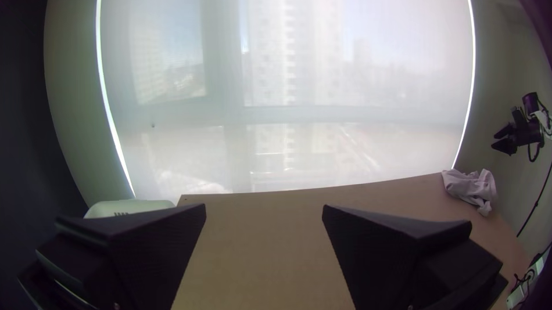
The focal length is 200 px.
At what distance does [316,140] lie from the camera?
81.4cm

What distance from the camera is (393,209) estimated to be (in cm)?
52.6

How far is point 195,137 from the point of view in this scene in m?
0.750

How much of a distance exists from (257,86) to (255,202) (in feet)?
1.332

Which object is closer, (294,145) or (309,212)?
(309,212)

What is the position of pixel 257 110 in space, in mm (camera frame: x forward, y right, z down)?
(737, -67, -169)

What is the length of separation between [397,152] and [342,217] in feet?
3.185

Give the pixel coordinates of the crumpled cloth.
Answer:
[469, 187]

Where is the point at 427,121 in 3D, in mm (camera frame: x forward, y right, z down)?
(805, 786, -174)

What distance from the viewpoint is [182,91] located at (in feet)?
2.162

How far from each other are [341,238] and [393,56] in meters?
0.864

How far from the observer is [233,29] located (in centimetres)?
58.5

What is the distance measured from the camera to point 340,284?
33.8 centimetres

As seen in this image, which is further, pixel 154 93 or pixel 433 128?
pixel 433 128

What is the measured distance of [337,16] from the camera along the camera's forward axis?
0.587 m

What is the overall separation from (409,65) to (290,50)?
1.776 ft

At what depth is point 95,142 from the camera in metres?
0.693

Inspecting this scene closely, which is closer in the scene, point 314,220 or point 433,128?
point 314,220
